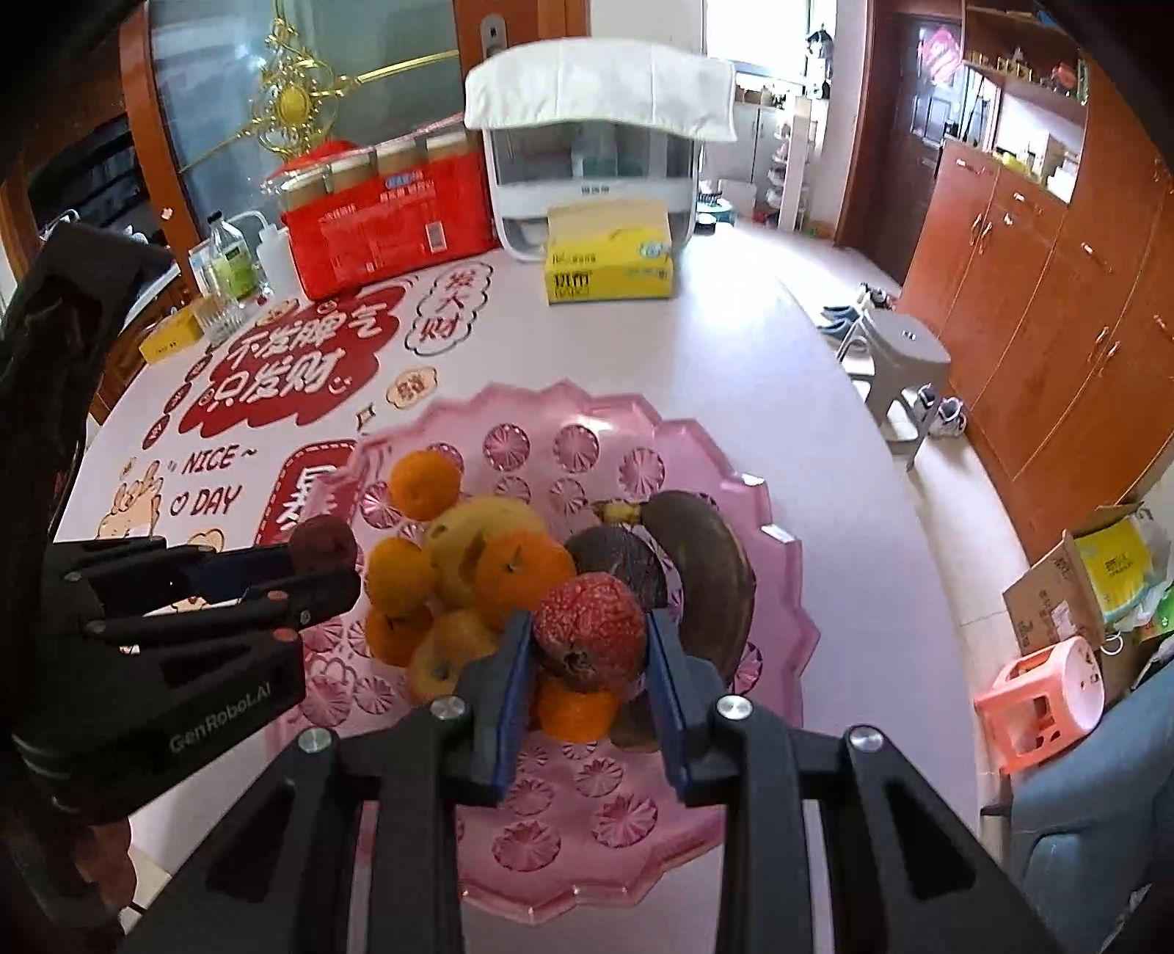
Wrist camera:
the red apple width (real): 0.028 meters.
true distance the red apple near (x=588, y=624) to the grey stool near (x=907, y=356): 1.245 meters.
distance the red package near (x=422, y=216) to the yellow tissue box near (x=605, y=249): 0.271 meters.
